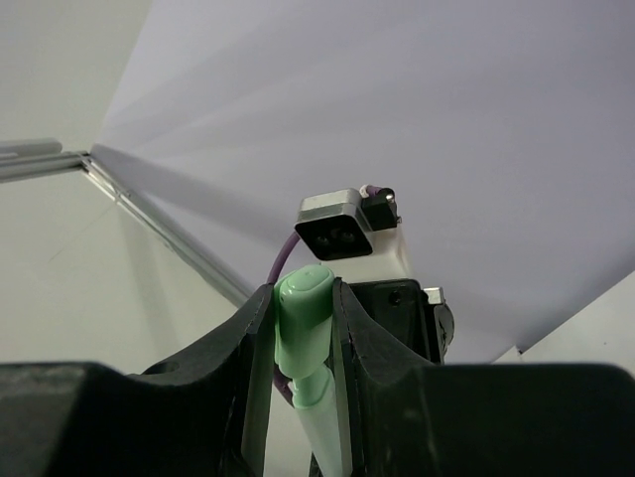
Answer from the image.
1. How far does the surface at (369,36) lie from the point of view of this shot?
57.5 centimetres
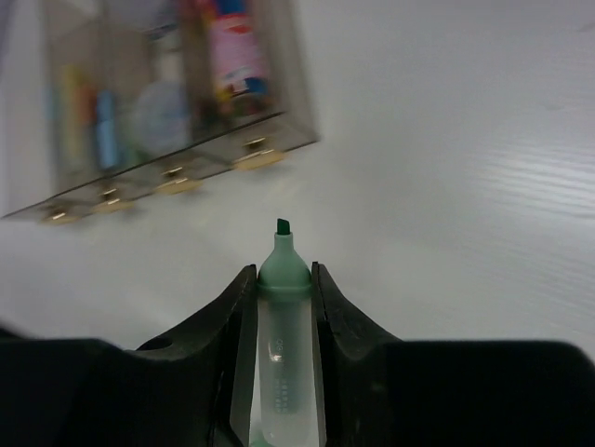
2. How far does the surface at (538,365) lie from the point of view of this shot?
3.2 centimetres
